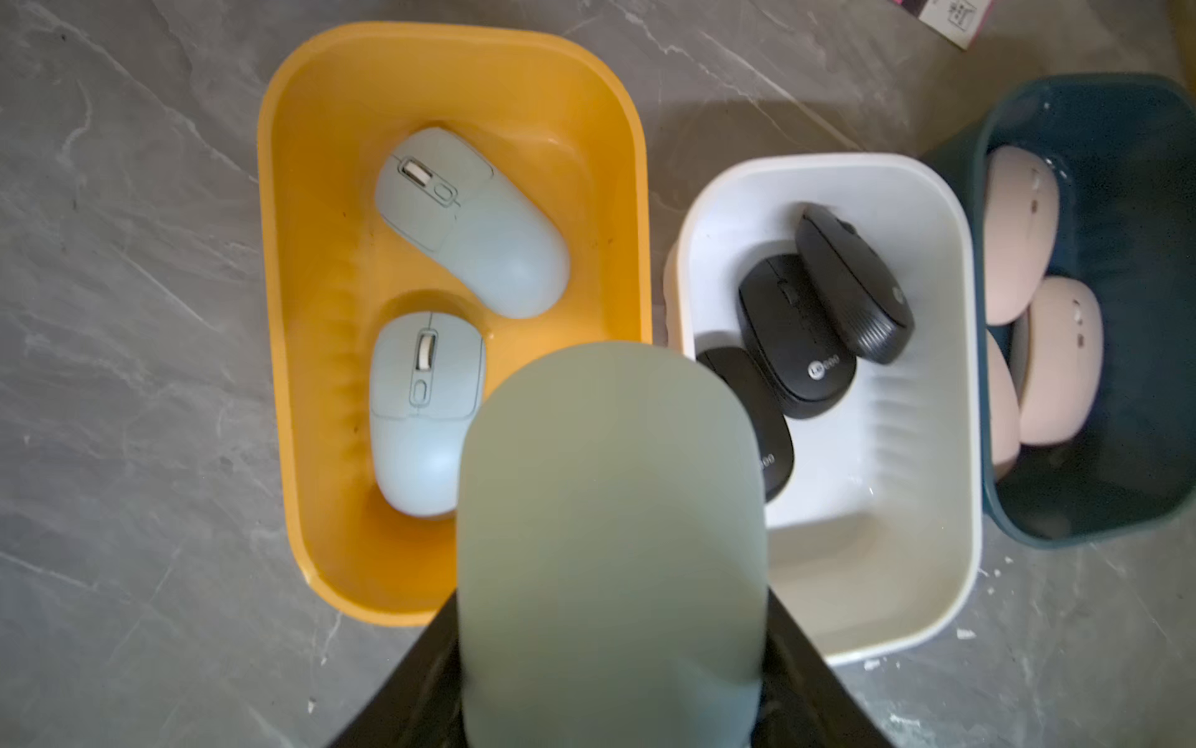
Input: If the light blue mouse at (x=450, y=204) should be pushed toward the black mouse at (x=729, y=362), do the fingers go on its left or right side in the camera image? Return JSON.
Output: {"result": "left"}
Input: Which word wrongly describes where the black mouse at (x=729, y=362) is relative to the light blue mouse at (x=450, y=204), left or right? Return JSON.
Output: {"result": "left"}
